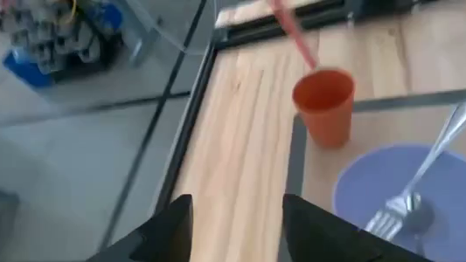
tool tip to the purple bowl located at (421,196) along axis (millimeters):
205
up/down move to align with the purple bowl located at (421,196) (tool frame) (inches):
down: 4.0
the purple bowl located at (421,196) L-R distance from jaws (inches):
right: 9.4
